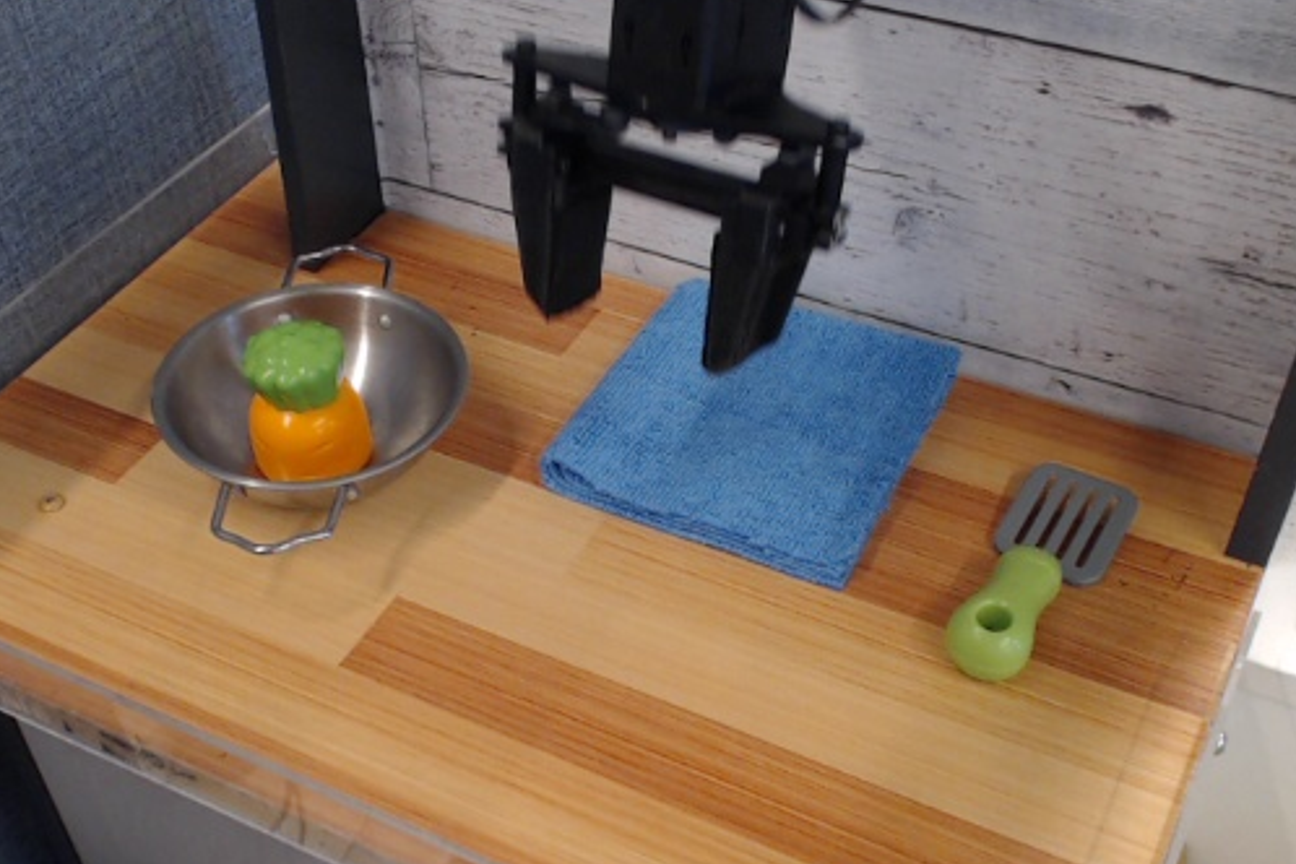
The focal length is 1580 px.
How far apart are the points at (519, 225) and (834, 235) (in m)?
0.088
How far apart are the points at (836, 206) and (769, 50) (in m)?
0.049
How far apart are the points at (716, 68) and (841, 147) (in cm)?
3.8
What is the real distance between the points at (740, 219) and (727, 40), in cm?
4.4
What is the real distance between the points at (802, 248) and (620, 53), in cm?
6.6
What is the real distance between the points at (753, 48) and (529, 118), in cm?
6.2
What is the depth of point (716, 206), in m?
0.400
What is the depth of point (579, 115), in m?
0.423
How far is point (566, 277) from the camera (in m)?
0.438
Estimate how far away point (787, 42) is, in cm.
41.2
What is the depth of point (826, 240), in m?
0.388
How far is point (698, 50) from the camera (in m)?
0.379
